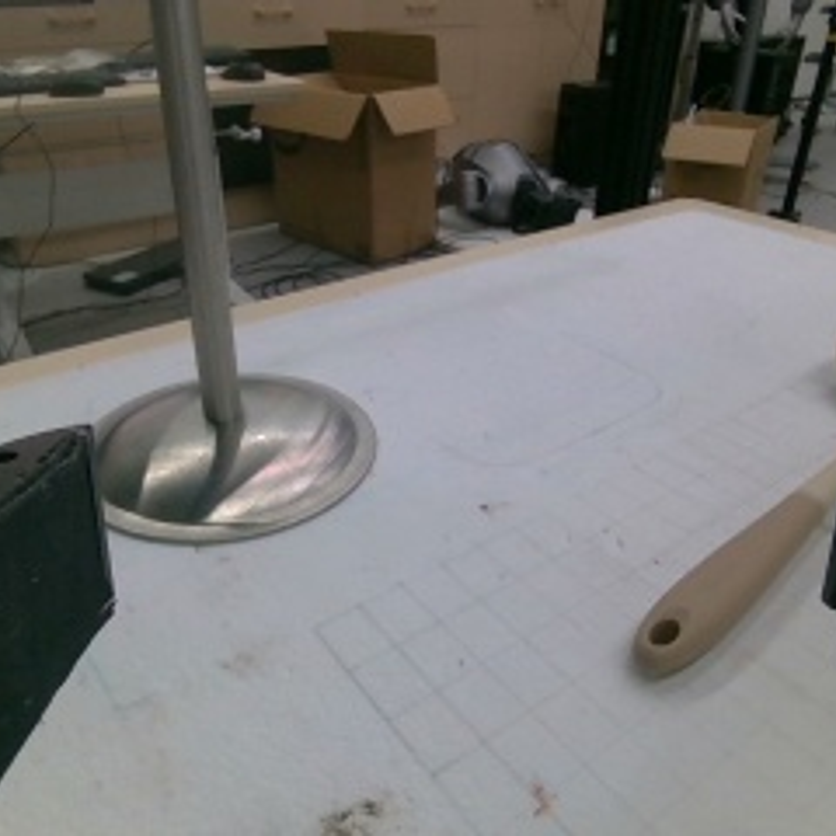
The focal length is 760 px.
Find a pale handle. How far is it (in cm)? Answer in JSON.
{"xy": [719, 586], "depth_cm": 27.1}
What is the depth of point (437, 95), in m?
2.232
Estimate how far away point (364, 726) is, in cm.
24.2
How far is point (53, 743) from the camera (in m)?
0.237
